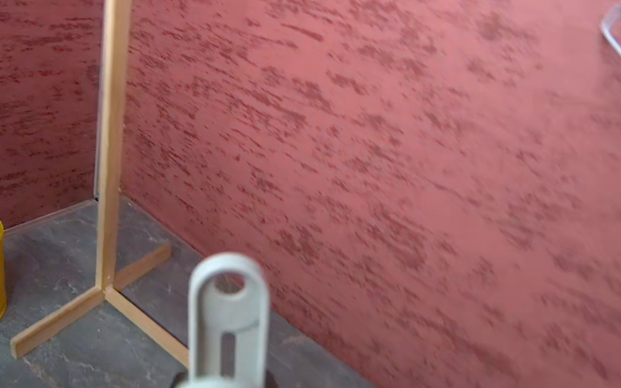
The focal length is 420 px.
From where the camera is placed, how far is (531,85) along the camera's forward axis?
0.439 m

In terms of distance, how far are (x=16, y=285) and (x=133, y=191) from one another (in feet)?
0.985

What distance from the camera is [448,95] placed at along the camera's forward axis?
473 millimetres

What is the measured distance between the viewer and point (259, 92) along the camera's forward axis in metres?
0.581

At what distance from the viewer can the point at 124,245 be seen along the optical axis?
665mm

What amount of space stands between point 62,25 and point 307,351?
603mm

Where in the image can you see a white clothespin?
(226, 375)

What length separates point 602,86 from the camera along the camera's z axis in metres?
0.416

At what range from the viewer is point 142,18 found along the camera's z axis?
65.4 cm

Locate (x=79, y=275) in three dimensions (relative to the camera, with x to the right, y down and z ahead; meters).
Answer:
(-0.346, 0.116, 0.578)

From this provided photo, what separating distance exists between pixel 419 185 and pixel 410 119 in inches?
2.79

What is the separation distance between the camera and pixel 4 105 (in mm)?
563

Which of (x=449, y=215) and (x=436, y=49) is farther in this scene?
(x=449, y=215)

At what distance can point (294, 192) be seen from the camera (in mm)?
601

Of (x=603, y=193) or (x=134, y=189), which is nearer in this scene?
(x=603, y=193)

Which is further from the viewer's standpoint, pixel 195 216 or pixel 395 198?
pixel 195 216

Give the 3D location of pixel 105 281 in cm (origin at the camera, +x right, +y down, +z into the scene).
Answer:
(-28.6, 11.5, 54.6)

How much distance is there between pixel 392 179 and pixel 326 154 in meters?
0.086
